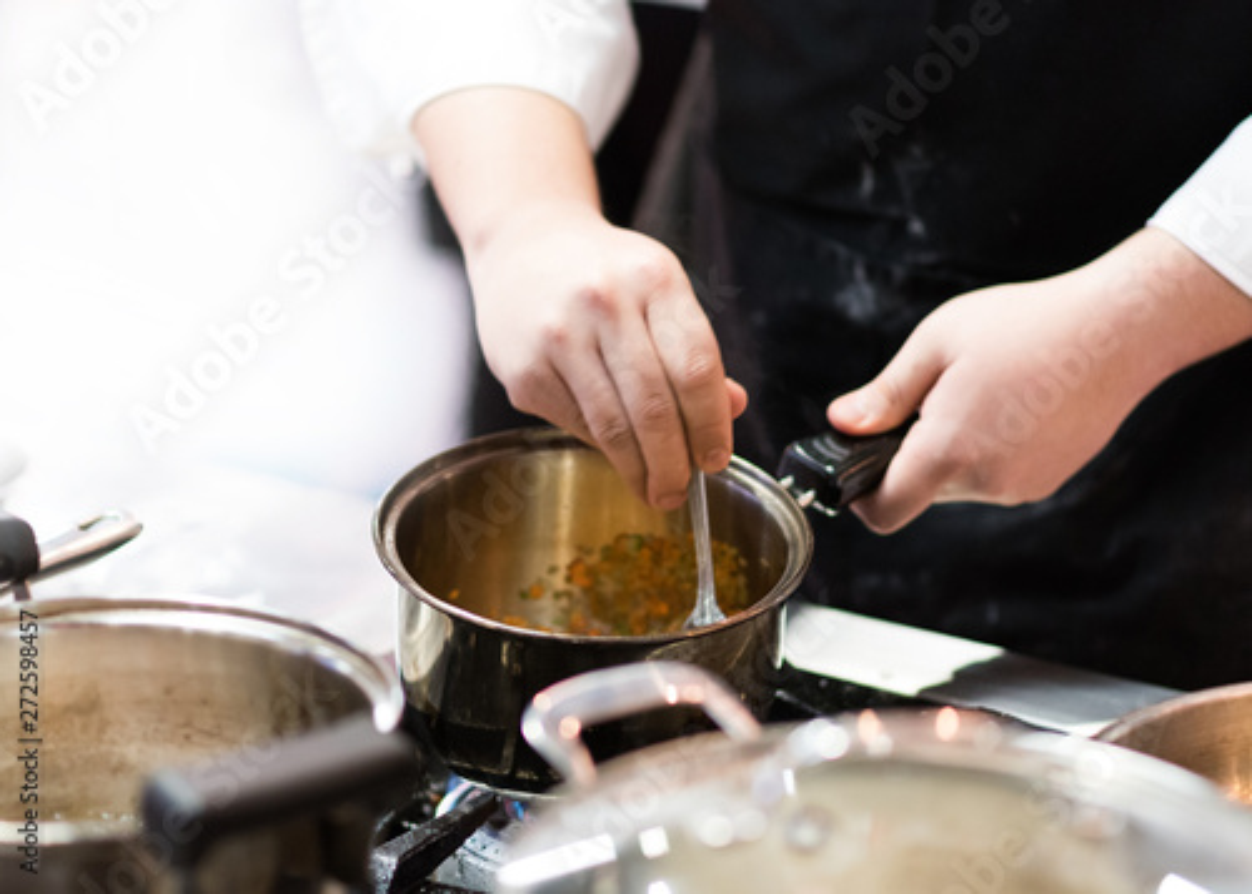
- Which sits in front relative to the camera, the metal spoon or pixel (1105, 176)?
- Closer: the metal spoon
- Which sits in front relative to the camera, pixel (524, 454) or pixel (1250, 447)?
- Closer: pixel (524, 454)
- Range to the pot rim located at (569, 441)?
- I'd say 921mm.
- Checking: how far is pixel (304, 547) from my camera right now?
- Roughly 1014mm.
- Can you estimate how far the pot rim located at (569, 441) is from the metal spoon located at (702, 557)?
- They're about 86mm apart.
